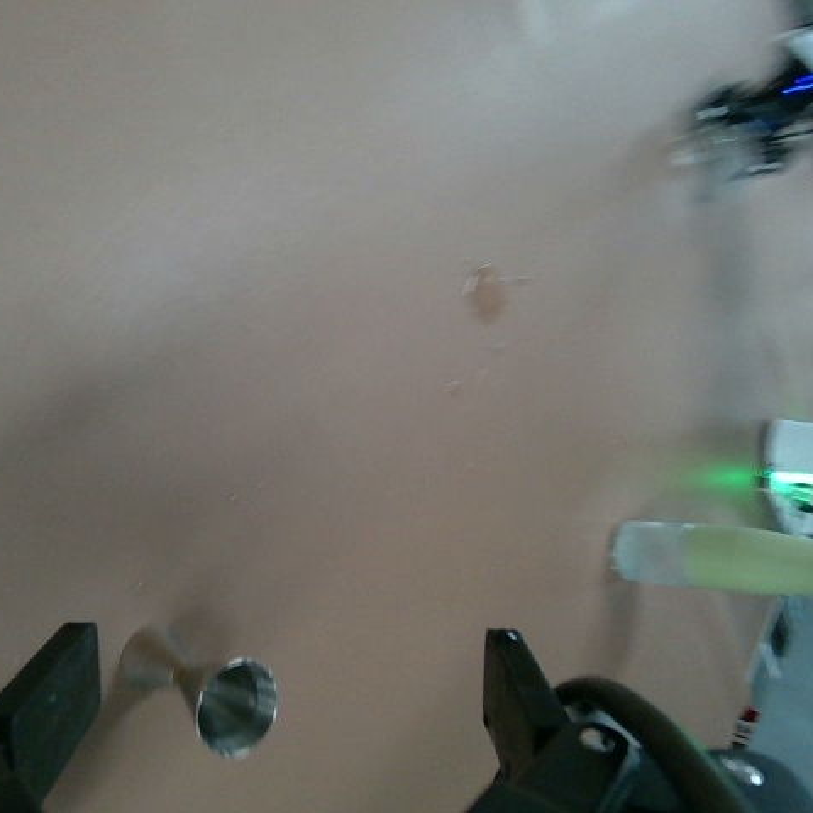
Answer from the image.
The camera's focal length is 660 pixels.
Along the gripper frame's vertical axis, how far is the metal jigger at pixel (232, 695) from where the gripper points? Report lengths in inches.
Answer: The up/down move of the end effector in its own frame that lines it up with the metal jigger at pixel (232, 695) is 4 in down.
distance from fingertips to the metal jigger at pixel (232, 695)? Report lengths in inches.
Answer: The metal jigger at pixel (232, 695) is 9 in away.
